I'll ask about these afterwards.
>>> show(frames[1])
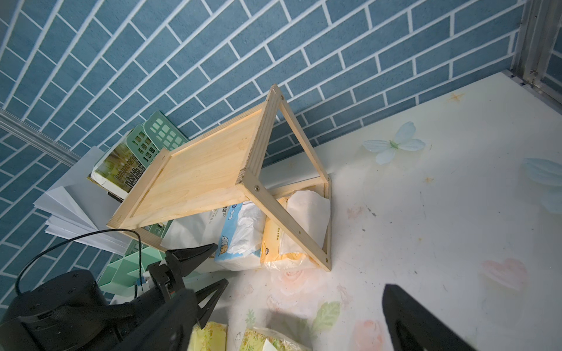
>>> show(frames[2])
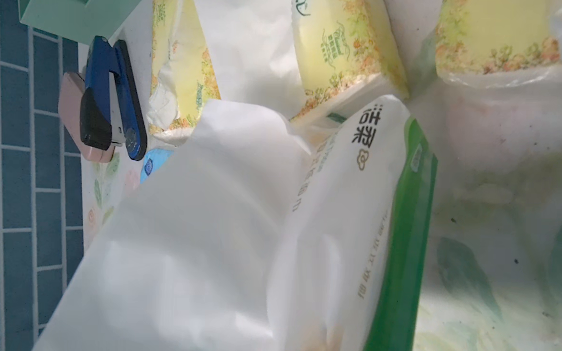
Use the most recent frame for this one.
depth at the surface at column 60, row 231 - 62.9 cm
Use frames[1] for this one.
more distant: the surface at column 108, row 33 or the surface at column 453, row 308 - the surface at column 108, row 33
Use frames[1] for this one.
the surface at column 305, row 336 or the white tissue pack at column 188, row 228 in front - the surface at column 305, row 336
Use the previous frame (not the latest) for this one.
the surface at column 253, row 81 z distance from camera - 46.7 cm
